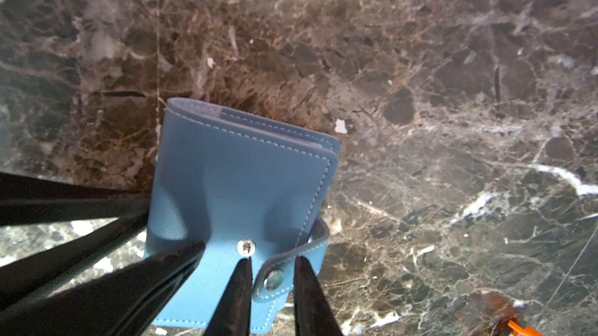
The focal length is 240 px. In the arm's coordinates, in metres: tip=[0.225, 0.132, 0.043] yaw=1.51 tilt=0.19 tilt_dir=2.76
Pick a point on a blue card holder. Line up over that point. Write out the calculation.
Blue card holder: pixel (246, 169)
Spot straight below the gripper: (267, 257)
Offset right in the image ≈ -0.008 m
Offset up in the image ≈ 0.035 m
Image right, in the arm's axes = (cos(yaw), sin(yaw)) = (cos(1.51), sin(1.51)) = (0.061, 0.998)
Image up, in the arm's axes = (-sin(yaw), cos(yaw)) = (-0.998, 0.061)
Move = offset right × image right + offset up × image up = -0.008 × (0.061, 0.998) + 0.035 × (-0.998, 0.061) = (-0.035, -0.006) m
Goal = tip + move = (0.225, 0.132) + (-0.035, -0.006) = (0.190, 0.126) m
Distance to move = √((-0.035)² + (-0.006)²) = 0.036 m
Lined up before the move (within 0.02 m)? 0.036 ≥ 0.02, so no
